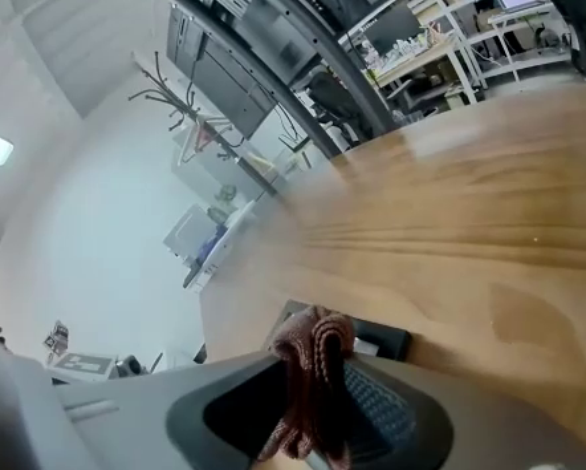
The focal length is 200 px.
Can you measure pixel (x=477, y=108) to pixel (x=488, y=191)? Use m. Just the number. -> 0.226
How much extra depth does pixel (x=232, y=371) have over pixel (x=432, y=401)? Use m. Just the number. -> 0.026
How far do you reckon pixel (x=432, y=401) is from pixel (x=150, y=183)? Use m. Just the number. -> 2.441
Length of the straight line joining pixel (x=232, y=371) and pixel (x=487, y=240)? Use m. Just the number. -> 0.185
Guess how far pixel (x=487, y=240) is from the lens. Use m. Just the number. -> 0.113
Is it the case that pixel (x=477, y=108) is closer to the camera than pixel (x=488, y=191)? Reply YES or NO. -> NO.
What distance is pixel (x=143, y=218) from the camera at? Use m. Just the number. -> 1.840
